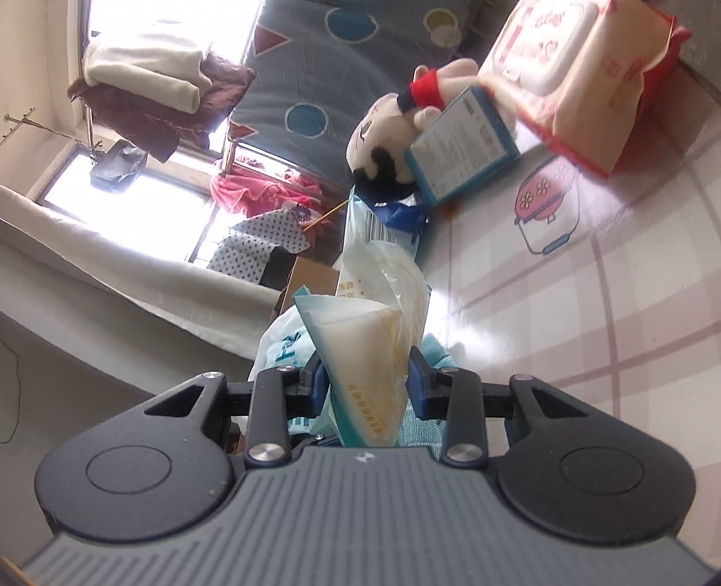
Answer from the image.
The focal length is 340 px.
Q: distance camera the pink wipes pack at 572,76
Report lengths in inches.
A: Close to 5.2 inches.
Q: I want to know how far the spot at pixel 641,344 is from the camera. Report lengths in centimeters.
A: Its depth is about 11.2 centimeters.
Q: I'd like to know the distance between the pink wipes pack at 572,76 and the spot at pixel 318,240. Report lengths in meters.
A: Around 2.059 meters, point to point.
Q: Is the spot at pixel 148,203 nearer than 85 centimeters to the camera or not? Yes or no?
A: no
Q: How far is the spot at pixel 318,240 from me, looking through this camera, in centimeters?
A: I'd say 214.6 centimeters.
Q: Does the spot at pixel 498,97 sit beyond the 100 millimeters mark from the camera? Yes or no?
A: yes
